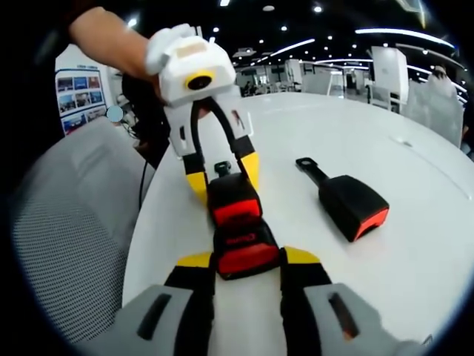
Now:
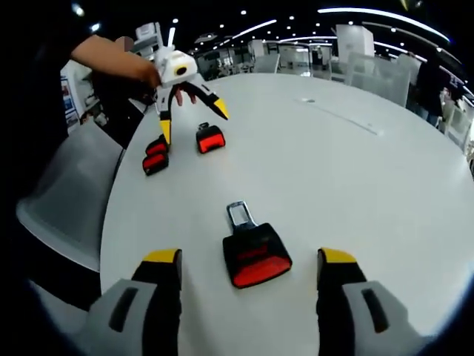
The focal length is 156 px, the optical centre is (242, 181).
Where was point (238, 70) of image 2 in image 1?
[276, 88]
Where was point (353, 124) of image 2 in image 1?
[450, 183]
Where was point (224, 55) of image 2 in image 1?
[260, 72]
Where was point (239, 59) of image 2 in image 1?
[276, 78]
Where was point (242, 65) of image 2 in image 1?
[280, 84]
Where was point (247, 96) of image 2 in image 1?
[328, 121]
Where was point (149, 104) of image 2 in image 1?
hidden
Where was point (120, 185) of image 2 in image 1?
[145, 263]
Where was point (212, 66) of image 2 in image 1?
[249, 82]
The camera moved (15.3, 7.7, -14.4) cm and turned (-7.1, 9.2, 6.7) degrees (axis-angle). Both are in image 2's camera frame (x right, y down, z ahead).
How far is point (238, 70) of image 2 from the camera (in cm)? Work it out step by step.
In image 1: (276, 88)
Lens distortion: too large to triangulate
Depth by eye ~ 474.7 cm
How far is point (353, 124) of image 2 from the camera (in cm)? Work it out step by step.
In image 1: (450, 183)
Lens distortion: too large to triangulate
Depth by eye ~ 28.6 cm
